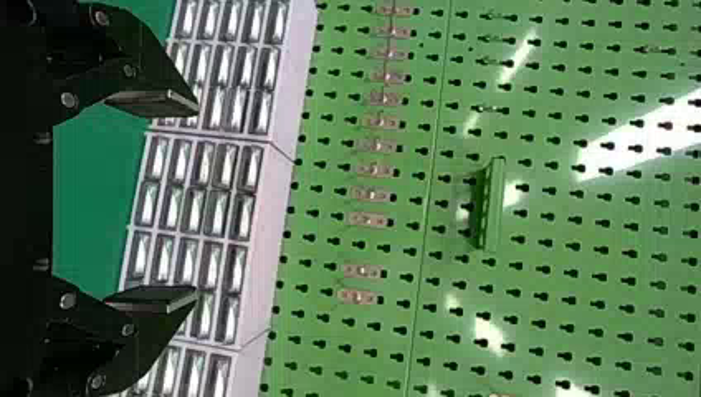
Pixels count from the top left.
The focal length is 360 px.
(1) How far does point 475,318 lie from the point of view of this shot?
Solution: about 25.9 inches
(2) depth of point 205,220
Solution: about 22.4 inches
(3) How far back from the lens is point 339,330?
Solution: about 26.9 inches
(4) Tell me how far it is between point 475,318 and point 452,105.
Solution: about 16.4 inches
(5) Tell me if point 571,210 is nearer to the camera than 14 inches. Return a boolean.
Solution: false
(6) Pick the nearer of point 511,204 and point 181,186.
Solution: point 181,186
